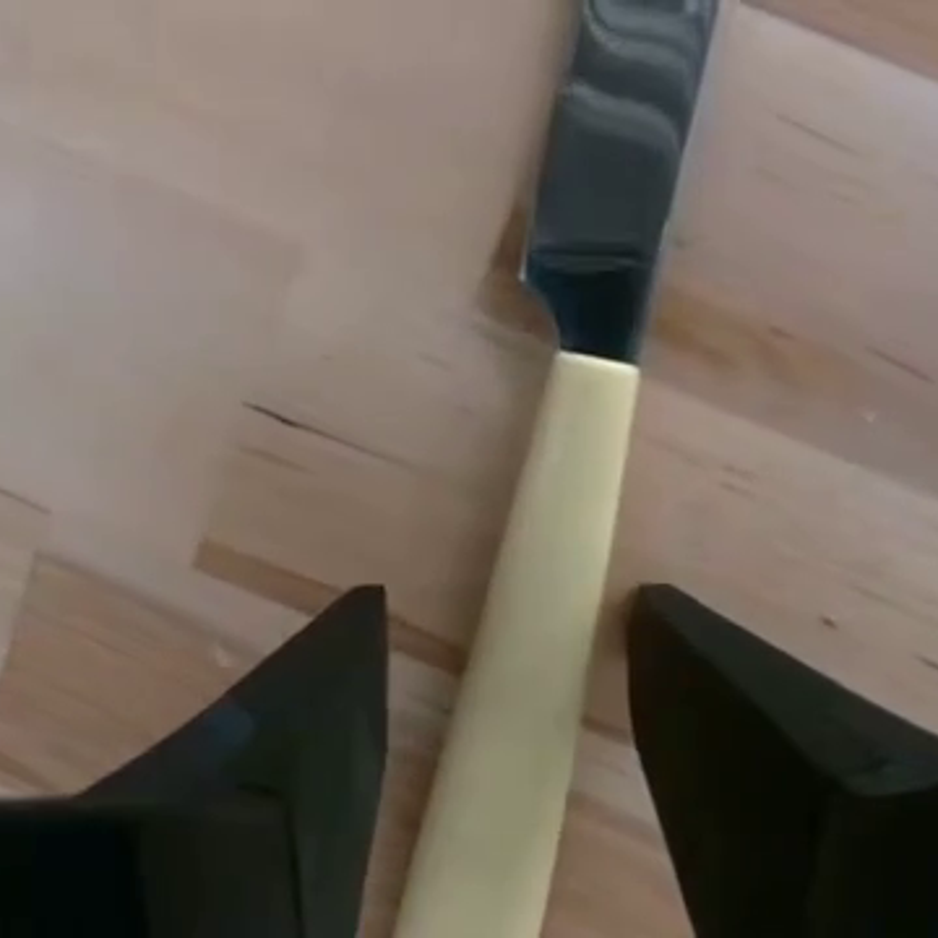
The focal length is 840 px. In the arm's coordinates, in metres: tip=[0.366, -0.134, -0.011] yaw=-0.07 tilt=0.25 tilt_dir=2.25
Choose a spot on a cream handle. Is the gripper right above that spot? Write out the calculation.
Cream handle: pixel (485, 858)
Going straight down, the gripper lands at: (502, 614)
Error right in the picture ≈ 0.000 m
Error up in the picture ≈ -0.023 m
Picture right, in the arm's axes = (cos(yaw), sin(yaw)) = (cos(-0.07), sin(-0.07)) = (0.998, -0.070)
Picture up, in the arm's axes = (-sin(yaw), cos(yaw)) = (0.070, 0.998)
Move = error right × picture right + error up × picture up = 0.000 × (0.998, -0.070) + (-0.023) × (0.070, 0.998) = (-0.002, -0.023) m
Goal = tip + move = (0.366, -0.134) + (-0.002, -0.023) = (0.364, -0.157) m
Length of the move = √((-0.002)² + (-0.023)²) = 0.023 m
Lined up (within 0.02 m)? 0.023 ≥ 0.02, so no
